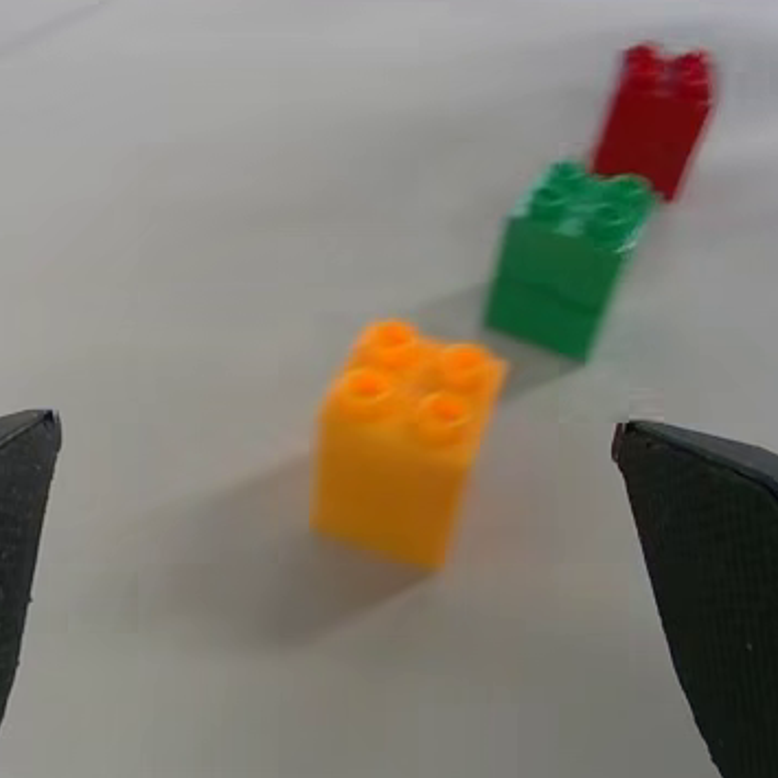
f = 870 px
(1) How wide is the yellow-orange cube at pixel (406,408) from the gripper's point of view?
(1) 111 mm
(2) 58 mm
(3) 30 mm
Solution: 3
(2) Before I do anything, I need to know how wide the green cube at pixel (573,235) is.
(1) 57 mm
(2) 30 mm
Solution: 2
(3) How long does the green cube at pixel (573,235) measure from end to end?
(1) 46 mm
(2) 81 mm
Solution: 1
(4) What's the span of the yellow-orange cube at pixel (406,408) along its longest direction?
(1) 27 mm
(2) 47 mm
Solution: 2
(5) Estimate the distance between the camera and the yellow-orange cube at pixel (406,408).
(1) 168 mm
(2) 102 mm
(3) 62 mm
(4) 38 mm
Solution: 1
